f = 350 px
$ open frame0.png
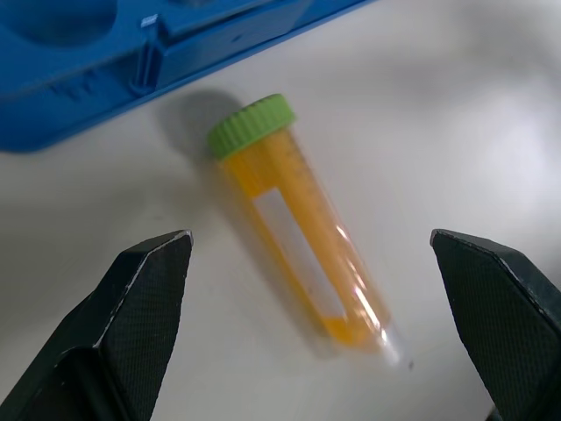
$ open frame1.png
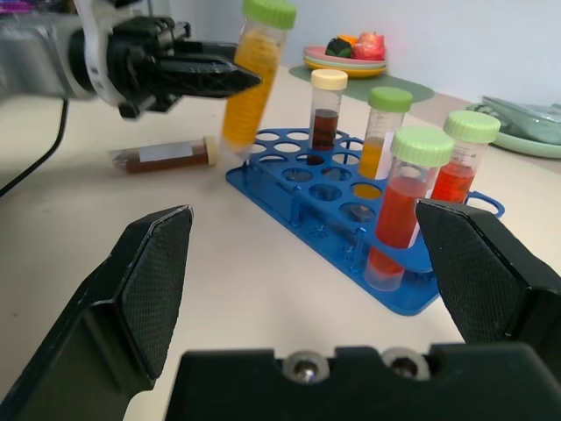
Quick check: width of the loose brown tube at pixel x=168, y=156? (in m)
0.028m
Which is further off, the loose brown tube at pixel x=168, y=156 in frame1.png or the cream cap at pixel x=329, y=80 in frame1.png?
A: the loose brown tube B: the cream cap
A
